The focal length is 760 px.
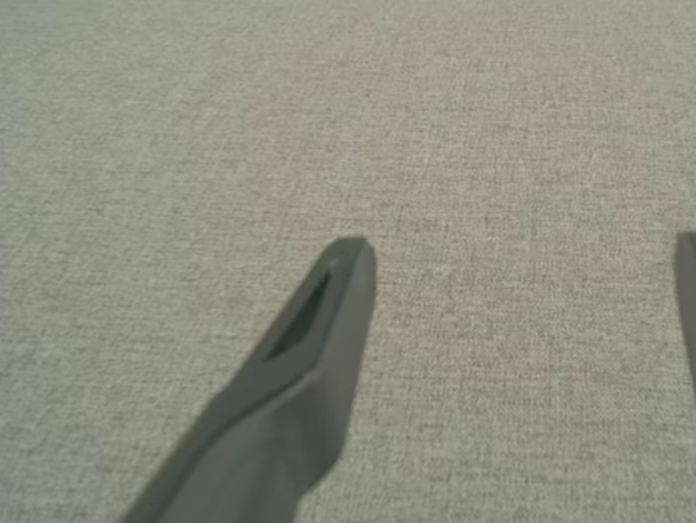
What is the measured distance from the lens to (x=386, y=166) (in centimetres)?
26.0

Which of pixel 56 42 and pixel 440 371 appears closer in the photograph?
pixel 440 371

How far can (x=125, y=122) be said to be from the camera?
301mm

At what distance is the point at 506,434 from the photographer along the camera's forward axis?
0.602 ft

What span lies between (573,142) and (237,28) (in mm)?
173

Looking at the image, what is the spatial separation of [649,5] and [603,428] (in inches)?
9.18

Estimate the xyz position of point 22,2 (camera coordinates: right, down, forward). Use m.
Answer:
(-0.164, -0.133, 0.410)

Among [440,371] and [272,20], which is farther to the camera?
[272,20]

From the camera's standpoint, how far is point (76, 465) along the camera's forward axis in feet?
0.66

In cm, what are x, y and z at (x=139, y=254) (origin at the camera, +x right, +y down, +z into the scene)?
(-6.2, -0.3, 24.6)

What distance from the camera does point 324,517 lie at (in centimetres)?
17.9

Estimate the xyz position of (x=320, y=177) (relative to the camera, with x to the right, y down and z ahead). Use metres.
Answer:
(-0.009, -0.028, 0.261)

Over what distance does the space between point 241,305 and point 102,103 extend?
13.4 cm

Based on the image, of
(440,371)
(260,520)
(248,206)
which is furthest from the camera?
(248,206)

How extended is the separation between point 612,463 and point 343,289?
10.7 cm

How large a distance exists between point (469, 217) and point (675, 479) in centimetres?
10.0

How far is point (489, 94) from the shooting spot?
11.17 inches

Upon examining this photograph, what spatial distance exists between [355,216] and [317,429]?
16.0cm

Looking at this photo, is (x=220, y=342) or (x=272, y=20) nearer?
(x=220, y=342)

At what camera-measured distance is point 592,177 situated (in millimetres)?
242

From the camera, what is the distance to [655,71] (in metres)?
0.28

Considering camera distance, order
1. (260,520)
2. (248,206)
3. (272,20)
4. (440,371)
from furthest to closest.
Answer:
1. (272,20)
2. (248,206)
3. (440,371)
4. (260,520)

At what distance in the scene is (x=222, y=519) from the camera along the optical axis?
0.07 metres
